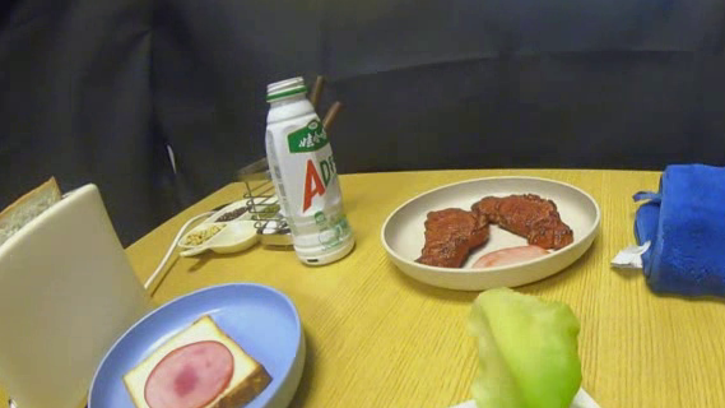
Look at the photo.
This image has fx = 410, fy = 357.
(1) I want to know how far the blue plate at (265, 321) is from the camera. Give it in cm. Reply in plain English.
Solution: In this image, the depth of the blue plate at (265, 321) is roughly 33.0 centimetres.
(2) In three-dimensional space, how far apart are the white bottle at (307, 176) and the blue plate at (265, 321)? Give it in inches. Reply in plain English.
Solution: Measured in 3D, the distance from the white bottle at (307, 176) to the blue plate at (265, 321) is 6.3 inches.
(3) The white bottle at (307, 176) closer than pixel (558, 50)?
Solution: yes
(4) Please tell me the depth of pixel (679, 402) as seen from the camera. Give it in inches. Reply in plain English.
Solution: Pixel (679, 402) sits 5.8 inches from the camera.
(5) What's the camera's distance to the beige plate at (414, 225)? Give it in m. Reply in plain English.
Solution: In this image, the depth of the beige plate at (414, 225) is roughly 0.451 metres.
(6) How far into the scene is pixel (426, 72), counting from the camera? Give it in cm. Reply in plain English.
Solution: Looking through the camera, pixel (426, 72) is about 65.0 centimetres away.
